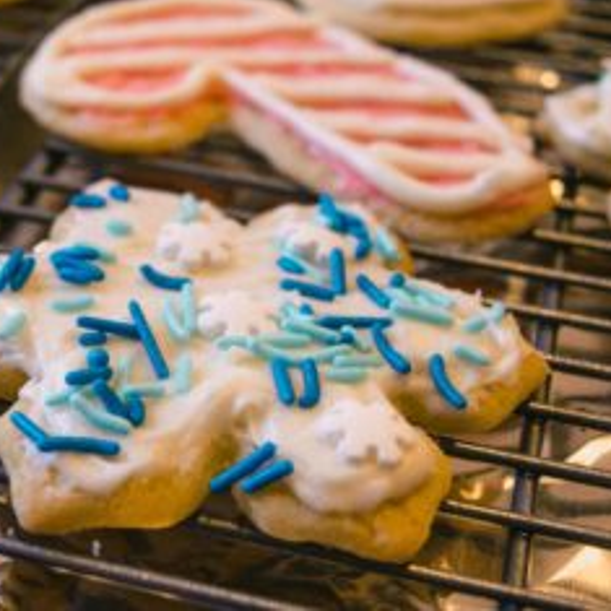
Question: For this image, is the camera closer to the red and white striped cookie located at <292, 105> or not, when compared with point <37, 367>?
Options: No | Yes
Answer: No

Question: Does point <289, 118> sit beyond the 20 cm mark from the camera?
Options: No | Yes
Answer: Yes

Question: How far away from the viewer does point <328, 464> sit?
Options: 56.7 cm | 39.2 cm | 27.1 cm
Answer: 27.1 cm

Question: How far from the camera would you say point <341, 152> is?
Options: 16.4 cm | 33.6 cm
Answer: 33.6 cm

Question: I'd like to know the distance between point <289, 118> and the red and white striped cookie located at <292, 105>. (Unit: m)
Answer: 0.005 m.

